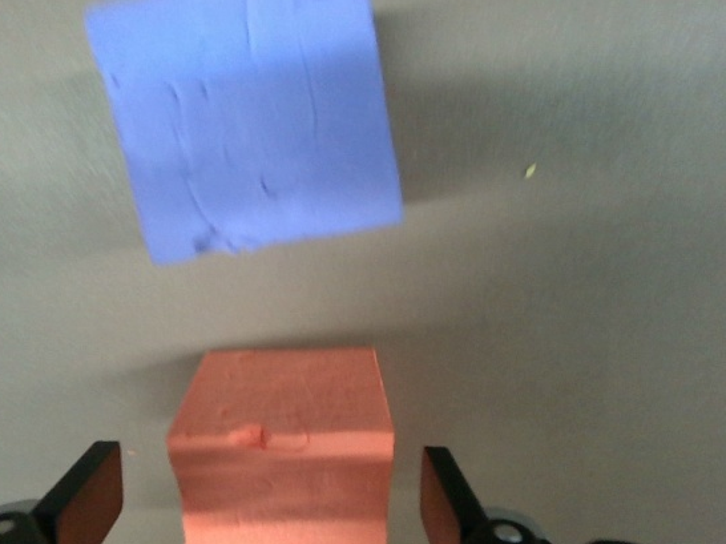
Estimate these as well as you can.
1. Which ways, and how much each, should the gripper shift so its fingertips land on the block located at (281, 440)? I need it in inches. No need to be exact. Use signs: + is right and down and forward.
[0, -1, -1]
